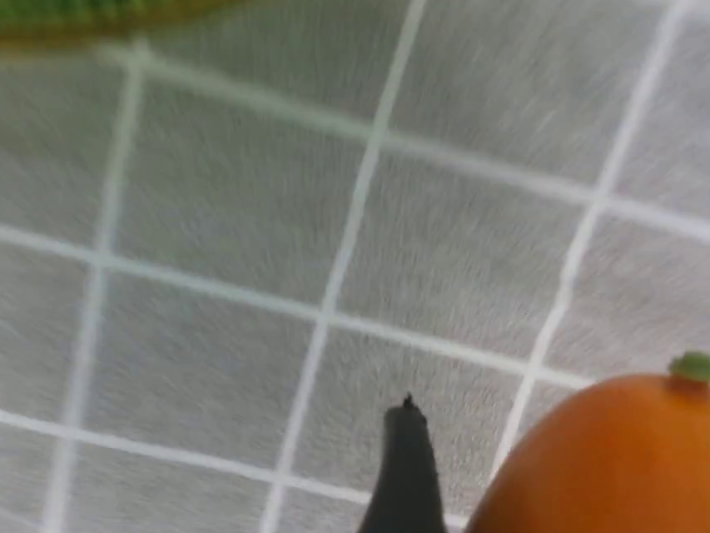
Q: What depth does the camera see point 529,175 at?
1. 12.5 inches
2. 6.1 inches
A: 2. 6.1 inches
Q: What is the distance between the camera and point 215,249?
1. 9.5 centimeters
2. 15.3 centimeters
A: 2. 15.3 centimeters
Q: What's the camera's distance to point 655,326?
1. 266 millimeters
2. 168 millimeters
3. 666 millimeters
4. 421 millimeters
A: 2. 168 millimeters
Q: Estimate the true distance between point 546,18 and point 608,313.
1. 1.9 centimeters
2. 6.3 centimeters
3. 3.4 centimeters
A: 2. 6.3 centimeters
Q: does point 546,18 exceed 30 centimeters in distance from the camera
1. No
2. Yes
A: 1. No
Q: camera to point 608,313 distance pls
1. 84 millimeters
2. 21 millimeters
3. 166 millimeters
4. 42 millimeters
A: 3. 166 millimeters
